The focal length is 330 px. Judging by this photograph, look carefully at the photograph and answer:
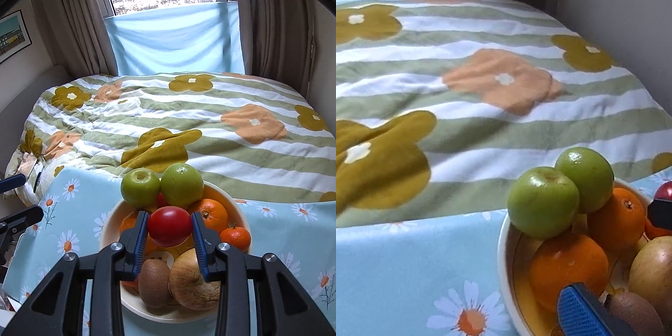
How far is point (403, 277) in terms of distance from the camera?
235mm

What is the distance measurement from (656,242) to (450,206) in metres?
0.336

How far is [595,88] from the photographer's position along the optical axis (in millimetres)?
852

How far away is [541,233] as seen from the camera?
0.761ft

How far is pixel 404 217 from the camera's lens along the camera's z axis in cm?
46.5

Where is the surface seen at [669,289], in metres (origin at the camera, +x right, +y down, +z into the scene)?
(0.133, 0.088, 0.217)

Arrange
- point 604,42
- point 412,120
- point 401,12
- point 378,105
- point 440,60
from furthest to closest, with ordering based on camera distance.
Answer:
point 604,42, point 401,12, point 440,60, point 378,105, point 412,120

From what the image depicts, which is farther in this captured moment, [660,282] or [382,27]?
[382,27]

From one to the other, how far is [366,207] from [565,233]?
0.332 m

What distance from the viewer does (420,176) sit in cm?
52.1

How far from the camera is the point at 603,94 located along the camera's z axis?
32.81 inches

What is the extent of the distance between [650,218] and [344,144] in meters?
0.507

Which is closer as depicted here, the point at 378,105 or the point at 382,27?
the point at 378,105

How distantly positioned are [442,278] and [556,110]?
57.6 cm

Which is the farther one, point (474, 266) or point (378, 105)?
point (378, 105)

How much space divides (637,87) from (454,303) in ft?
2.755

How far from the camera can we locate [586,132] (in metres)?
0.724

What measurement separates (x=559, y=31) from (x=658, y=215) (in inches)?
41.13

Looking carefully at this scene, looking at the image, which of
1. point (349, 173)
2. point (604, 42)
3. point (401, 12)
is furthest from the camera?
point (604, 42)

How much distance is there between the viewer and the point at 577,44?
3.388ft

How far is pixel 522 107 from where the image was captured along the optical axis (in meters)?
0.717

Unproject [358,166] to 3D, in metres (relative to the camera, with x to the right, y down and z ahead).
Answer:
(-0.232, -0.004, 0.490)

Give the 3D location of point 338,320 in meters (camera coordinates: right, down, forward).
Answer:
(-0.115, 0.112, 0.196)
